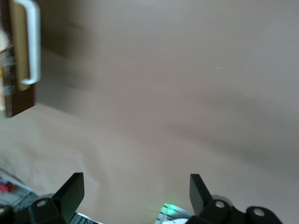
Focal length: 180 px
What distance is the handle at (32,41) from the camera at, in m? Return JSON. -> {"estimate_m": 0.364}
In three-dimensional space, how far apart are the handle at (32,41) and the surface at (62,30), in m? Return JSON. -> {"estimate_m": 0.133}
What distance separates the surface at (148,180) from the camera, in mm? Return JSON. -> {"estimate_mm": 597}
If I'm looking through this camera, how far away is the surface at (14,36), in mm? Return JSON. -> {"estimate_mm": 351}
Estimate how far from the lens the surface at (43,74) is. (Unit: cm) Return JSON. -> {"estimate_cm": 53.8}
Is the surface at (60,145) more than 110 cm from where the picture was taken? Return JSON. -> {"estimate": false}
